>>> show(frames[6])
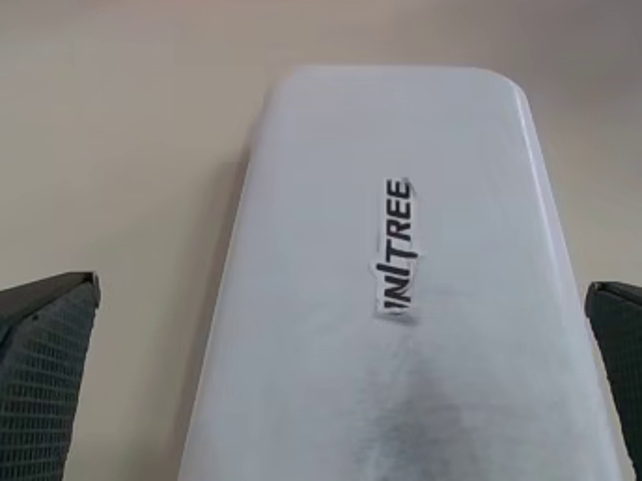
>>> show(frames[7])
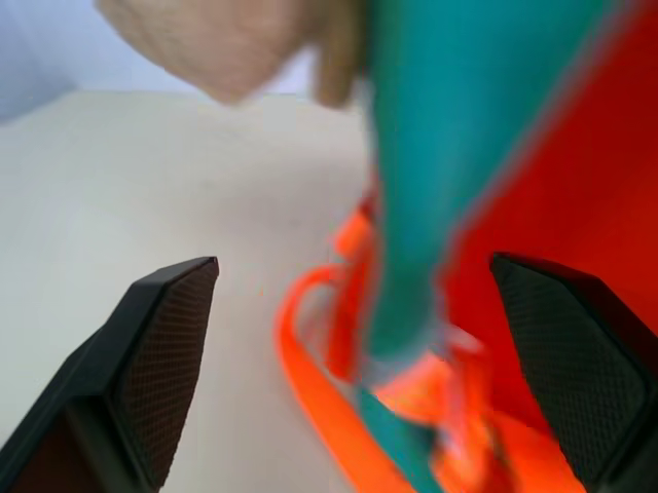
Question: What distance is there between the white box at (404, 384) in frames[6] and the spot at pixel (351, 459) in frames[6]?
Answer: 1.7 cm

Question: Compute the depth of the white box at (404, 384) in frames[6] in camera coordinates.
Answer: 12.6 cm

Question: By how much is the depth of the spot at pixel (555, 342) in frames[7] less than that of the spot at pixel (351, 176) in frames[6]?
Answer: 9.3 cm

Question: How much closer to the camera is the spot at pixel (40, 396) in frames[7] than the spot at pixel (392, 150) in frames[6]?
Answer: 11.6 cm

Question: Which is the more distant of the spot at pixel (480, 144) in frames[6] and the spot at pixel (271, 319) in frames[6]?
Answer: the spot at pixel (480, 144) in frames[6]

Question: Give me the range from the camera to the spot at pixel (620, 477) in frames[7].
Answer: 6.4 cm

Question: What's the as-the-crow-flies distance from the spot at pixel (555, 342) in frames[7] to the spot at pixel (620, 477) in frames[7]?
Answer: 2.3 cm

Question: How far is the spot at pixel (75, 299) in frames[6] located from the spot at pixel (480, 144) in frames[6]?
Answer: 11.4 cm

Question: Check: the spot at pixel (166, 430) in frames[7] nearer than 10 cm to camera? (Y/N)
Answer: Y

